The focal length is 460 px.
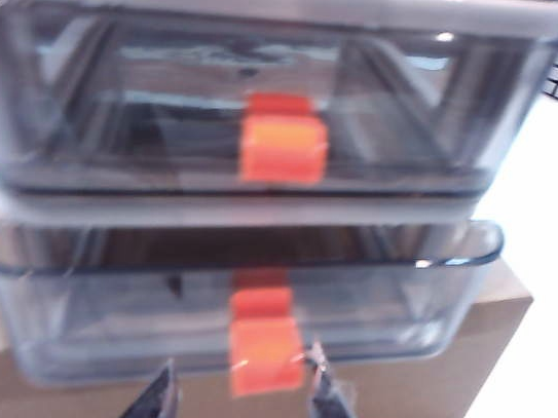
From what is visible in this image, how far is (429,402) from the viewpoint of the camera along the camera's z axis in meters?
0.210

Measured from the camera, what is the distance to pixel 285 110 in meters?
0.100

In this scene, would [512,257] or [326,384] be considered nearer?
[326,384]

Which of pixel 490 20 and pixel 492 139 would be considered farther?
pixel 492 139

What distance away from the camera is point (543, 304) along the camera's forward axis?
12.29 inches

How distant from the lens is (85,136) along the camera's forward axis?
0.106 m

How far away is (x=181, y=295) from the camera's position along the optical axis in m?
0.132

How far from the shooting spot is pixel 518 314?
0.612ft

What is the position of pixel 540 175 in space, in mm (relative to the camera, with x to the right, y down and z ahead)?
(261, -34, 463)

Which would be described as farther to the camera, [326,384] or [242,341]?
[242,341]

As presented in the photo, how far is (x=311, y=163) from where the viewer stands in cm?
9.7

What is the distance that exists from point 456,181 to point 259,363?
7.3cm

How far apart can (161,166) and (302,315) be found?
6.7 centimetres

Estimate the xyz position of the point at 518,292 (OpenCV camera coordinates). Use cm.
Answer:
(9.4, 3.3, 18.3)

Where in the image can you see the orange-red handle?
(263, 355)

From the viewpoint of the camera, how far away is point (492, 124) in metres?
0.124

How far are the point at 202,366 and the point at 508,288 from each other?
122mm

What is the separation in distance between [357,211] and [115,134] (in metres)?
0.063
